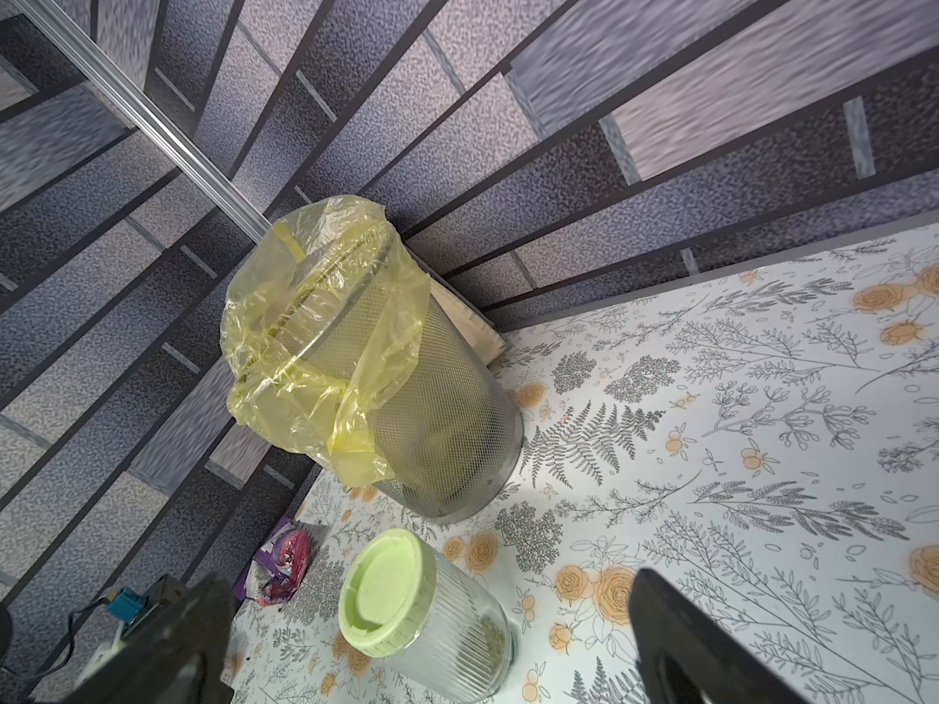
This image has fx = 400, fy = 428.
Query: The lime-lidded jar at pixel (x=427, y=617) — how long is it?
(A) 0.800 meters (B) 0.453 meters (C) 0.257 meters (D) 0.145 meters
Result: D
Query: Depth to the lime-lidded jar at pixel (x=427, y=617), please.
(A) 0.129 meters (B) 0.276 meters
Result: B
